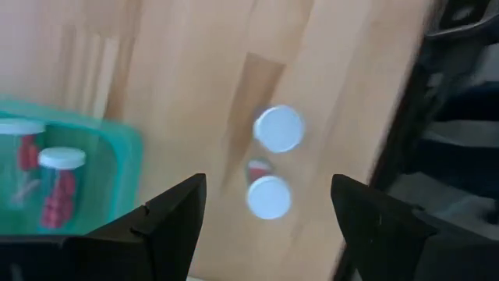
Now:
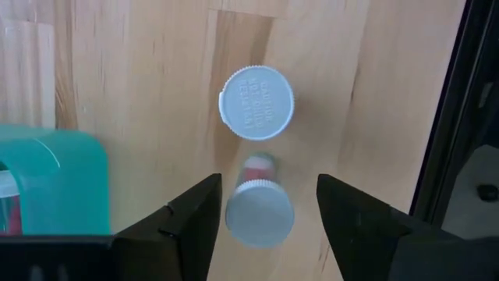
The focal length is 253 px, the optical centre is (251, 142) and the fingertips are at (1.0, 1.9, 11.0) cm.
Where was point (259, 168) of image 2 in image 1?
[261, 168]
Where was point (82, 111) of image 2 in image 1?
[128, 108]
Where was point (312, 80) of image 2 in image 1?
[303, 108]
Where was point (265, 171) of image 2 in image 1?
[265, 170]
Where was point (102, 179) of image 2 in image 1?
[136, 162]
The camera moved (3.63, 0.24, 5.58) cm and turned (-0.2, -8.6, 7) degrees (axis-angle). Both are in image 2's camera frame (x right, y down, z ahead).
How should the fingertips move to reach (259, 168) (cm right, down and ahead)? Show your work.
Same point in image 1: (261, 168)
Lens distortion: small
Corrected for the turn = (261, 168) rotated by (0.2, 8.6, -7) degrees = (303, 164)
Disparity in x = 303 - 259 = 44 px
Pixels from centre = 303 - 251 = 52 px
Depth = (focal length × move right - pixels from centre × move ahead) / disparity = (253 × 3.63 - 52 × 5.58) / 44 = (918.39 - 290.16) / 44 = 628.23 / 44 = 14.3 cm
Right of the camera = (x - centre x) × depth / focal length = (259 - 251) × 14.3 / 253 = 0.5 cm
Down from the camera = (y - centre y) × depth / focal length = (168 - 142) × 14.3 / 253 = 1.5 cm
Offset = (right, down, depth) - fingertips = (0.5, 1.5, 14.3) - (1.0, 1.9, 11.0) = (-0.5, -0.4, 3.3) cm
If I closed now, would that point be between the fingertips? no
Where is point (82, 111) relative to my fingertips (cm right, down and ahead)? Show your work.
Same point in image 1: (128, 108)
Lens distortion: small
Corrected for the turn = (128, 108) rotated by (0.2, 8.6, -7) degrees = (169, 121)
Disparity in x = 169 - 82 = 87 px
Pixels from centre = 169 - 251 = -82 px
Depth = (focal length × move right - pixels from centre × move ahead) / disparity = (253 × 3.63 - (-82) × 5.58) / 87 = (918.39 - (-457.56)) / 87 = 1375.95 / 87 = 15.8 cm
Right of the camera = (x - centre x) × depth / focal length = (82 - 251) × 15.8 / 253 = -10.6 cm
Down from the camera = (y - centre y) × depth / focal length = (111 - 142) × 15.8 / 253 = -1.9 cm
Offset = (right, down, depth) - fingertips = (-10.6, -1.9, 15.8) - (1.0, 1.9, 11.0) = (-11.6, -3.8, 4.8) cm
If I closed now, would that point be between the fingertips? no
